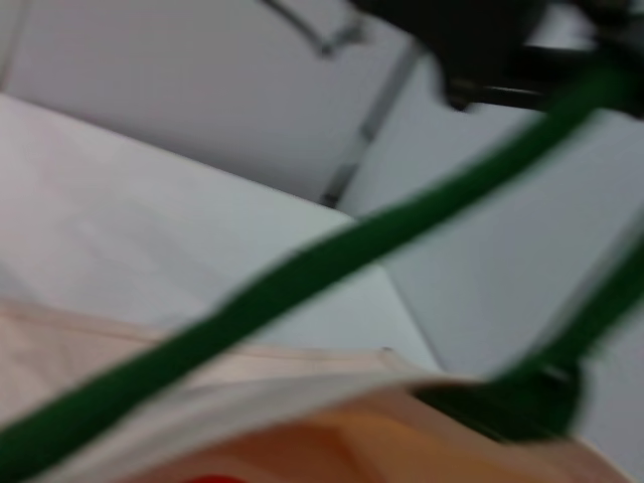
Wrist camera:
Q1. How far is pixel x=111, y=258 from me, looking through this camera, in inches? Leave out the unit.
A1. 17.3

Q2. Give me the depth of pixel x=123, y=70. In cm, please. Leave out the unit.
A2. 61.9

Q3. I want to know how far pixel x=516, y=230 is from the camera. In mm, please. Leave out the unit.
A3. 500

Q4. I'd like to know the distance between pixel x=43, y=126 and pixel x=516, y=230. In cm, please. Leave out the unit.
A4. 42.7

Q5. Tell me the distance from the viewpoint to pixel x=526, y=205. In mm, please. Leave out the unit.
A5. 498

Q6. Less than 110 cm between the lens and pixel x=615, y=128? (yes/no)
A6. Yes.

